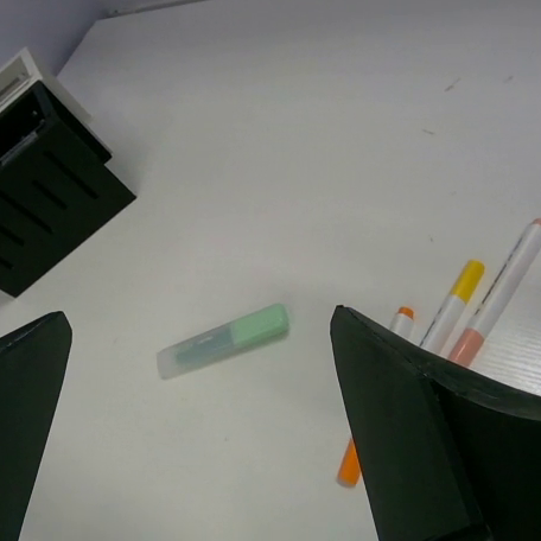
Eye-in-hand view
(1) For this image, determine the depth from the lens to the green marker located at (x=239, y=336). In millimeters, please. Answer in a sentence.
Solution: From where the picture was taken, the green marker located at (x=239, y=336) is about 365 mm away.
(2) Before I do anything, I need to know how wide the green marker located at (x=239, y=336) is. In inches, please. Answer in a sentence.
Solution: A grasp on the green marker located at (x=239, y=336) requires a jaw opening of about 1.0 in.
